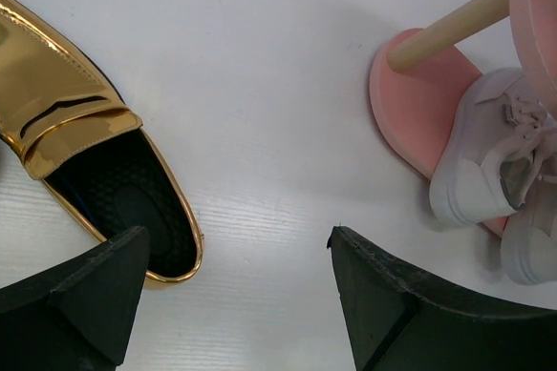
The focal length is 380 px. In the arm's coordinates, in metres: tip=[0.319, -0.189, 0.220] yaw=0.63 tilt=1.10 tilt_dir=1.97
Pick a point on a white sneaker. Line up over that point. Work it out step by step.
White sneaker: at (487, 169)
Where the gripper would land: (160, 245)
Gap right in the picture ≈ 0.326 m
Gap up in the picture ≈ 0.080 m
Picture right, in the arm's axes = (cos(yaw), sin(yaw)) = (cos(0.63), sin(0.63)) = (0.808, 0.589)
Picture up, in the arm's axes = (-sin(yaw), cos(yaw)) = (-0.589, 0.808)
Move = gap right × picture right + gap up × picture up = 0.326 × (0.808, 0.589) + 0.080 × (-0.589, 0.808) = (0.216, 0.257) m
New position = tip + move = (0.319, -0.189) + (0.216, 0.257) = (0.535, 0.068) m
Length of the move = √(0.216² + 0.257²) = 0.336 m
Lined up before the move (within 0.02 m)? 0.336 ≥ 0.02, so no
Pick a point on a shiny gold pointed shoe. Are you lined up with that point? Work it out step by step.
Shiny gold pointed shoe: at (29, 82)
Where the gripper would land: (160, 245)
Gap right in the picture ≈ -0.101 m
Gap up in the picture ≈ 0.112 m
Picture right, in the arm's axes = (cos(yaw), sin(yaw)) = (cos(0.63), sin(0.63)) = (0.808, 0.589)
Picture up, in the arm's axes = (-sin(yaw), cos(yaw)) = (-0.589, 0.808)
Move = gap right × picture right + gap up × picture up = -0.101 × (0.808, 0.589) + 0.112 × (-0.589, 0.808) = (-0.148, 0.031) m
New position = tip + move = (0.319, -0.189) + (-0.148, 0.031) = (0.171, -0.158) m
Length of the move = √((-0.148)² + 0.031²) = 0.151 m
Lined up (within 0.02 m)? 0.151 ≥ 0.02, so no
